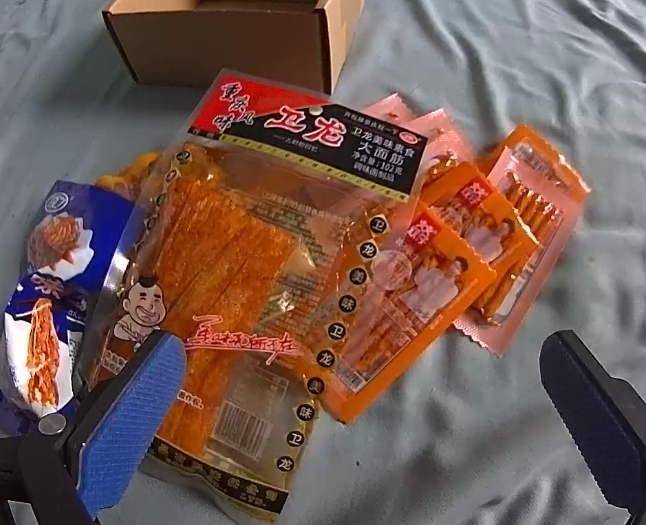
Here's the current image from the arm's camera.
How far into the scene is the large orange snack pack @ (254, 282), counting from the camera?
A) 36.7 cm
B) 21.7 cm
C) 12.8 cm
B
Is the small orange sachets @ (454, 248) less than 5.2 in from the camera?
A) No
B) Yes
A
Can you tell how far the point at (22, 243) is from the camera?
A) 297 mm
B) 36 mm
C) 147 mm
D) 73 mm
A
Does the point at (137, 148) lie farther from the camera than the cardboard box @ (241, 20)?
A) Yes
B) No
A
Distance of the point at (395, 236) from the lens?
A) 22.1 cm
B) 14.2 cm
A
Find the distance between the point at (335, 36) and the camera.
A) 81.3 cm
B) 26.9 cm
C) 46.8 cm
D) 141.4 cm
B
